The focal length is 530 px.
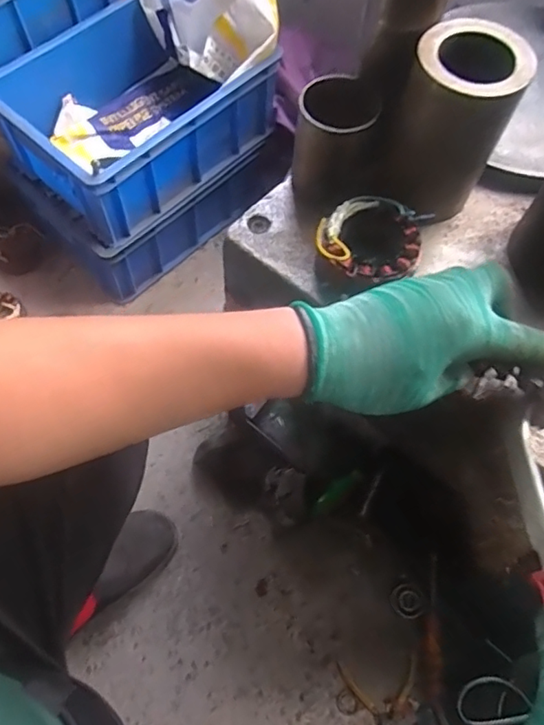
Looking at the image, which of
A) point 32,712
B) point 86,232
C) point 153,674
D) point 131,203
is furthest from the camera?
point 86,232

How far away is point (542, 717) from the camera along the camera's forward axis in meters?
0.230

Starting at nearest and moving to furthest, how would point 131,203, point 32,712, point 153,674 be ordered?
point 32,712 < point 153,674 < point 131,203

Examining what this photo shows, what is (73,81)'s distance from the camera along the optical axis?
0.955 m

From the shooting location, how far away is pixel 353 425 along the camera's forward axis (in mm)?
834

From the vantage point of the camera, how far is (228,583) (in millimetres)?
780

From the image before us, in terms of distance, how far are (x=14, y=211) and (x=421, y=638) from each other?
97.3 centimetres

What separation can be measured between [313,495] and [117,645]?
1.163 feet

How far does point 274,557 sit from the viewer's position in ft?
2.630

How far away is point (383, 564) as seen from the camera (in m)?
0.806

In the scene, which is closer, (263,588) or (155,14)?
(263,588)

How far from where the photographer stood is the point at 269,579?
2.582ft

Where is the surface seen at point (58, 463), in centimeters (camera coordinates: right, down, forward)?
(-14.0, 6.6, 33.9)

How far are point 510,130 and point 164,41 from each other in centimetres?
70.2

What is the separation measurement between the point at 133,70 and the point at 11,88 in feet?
0.751

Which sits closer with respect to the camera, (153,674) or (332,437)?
(153,674)

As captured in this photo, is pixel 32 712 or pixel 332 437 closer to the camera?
pixel 32 712

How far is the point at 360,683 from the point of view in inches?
28.68

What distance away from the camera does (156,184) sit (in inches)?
33.48

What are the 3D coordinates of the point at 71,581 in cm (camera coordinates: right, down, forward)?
(-16.8, 18.4, 42.8)

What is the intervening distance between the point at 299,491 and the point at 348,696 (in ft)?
0.953

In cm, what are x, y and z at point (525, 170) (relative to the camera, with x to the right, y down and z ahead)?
(24.7, -18.6, 55.2)

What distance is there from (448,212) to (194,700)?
0.693 m
